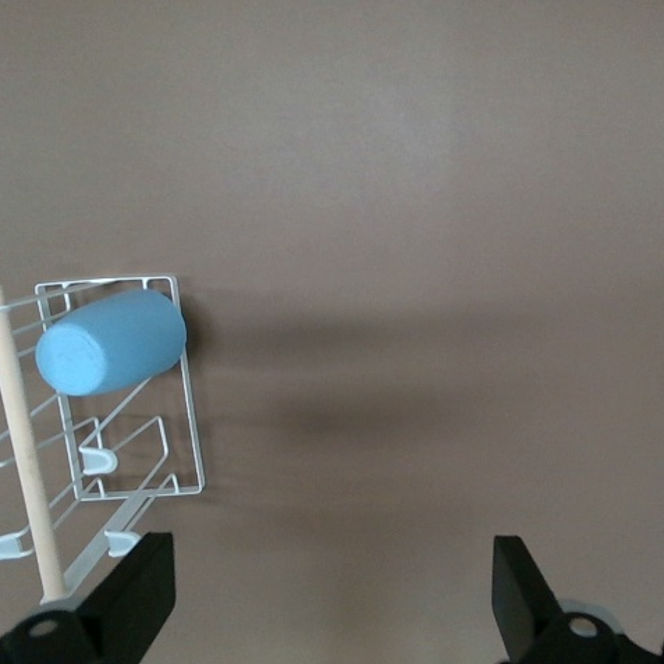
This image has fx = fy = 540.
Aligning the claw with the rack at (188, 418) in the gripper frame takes 176 millimetres to the left and 51 millimetres down.
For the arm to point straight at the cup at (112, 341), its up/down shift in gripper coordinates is 41 millimetres up.
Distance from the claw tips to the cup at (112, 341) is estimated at 294 millimetres.
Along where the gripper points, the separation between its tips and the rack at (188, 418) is 383 millimetres.
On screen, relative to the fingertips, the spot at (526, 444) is higher.
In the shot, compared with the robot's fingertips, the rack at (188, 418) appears higher.
